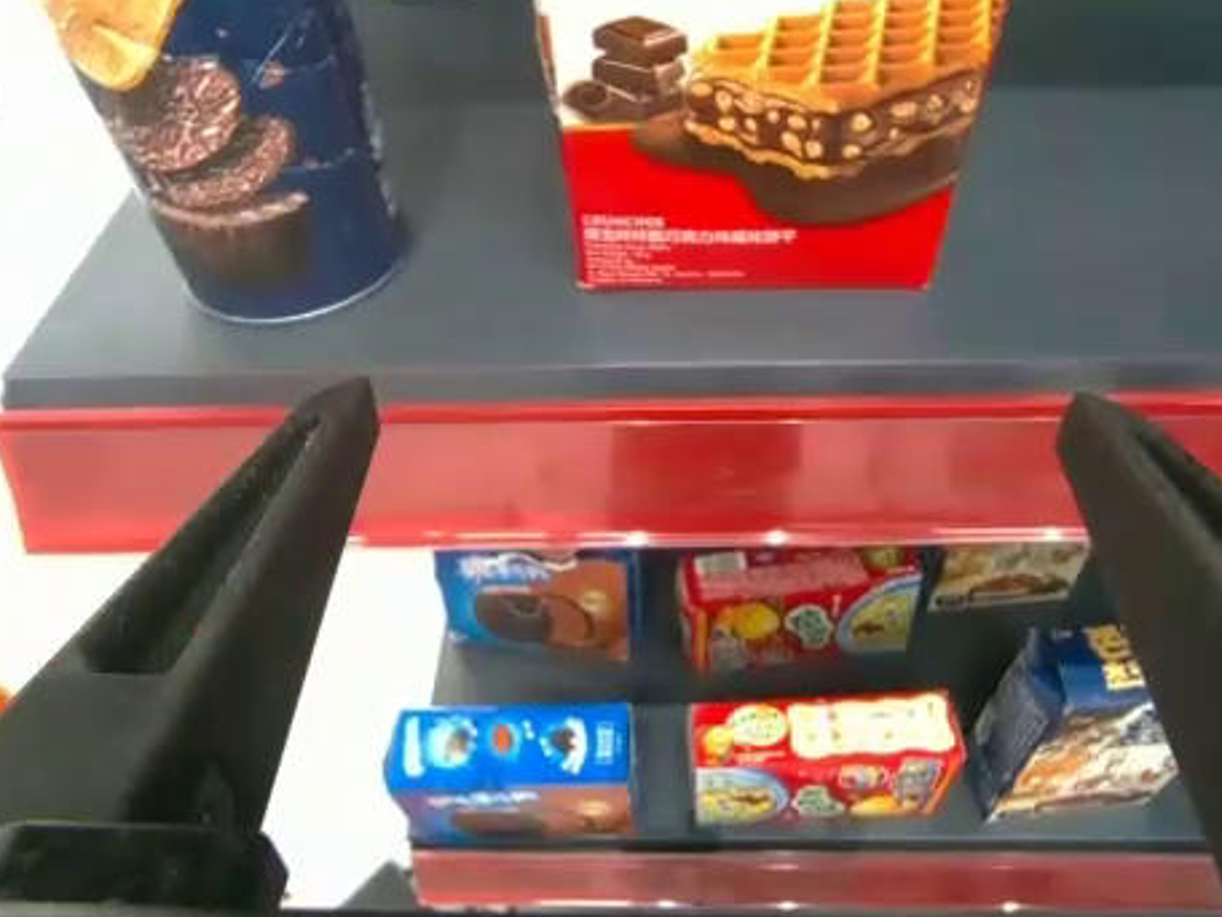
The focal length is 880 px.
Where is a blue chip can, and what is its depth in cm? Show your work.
Pixel: (215, 63)
Opposite edges: (128, 156), (367, 98)
Span in the image = √((367 - 128)² + (156 - 98)²) = 246 px
True span ≈ 5.6 cm
Depth = focal length × true span / span in the image = 880 × 5.6 / 246 = 20.0 cm
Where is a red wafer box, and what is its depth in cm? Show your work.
Pixel: (813, 760)
Opposite edges: (694, 766), (964, 751)
Span in the image = √((964 - 694)² + (766 - 751)²) = 270 px
True span ≈ 15.2 cm
Depth = focal length × true span / span in the image = 880 × 15.2 / 270 = 49.5 cm
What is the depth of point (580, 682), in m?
0.614
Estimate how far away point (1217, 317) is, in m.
0.219
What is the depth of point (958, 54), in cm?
18.6
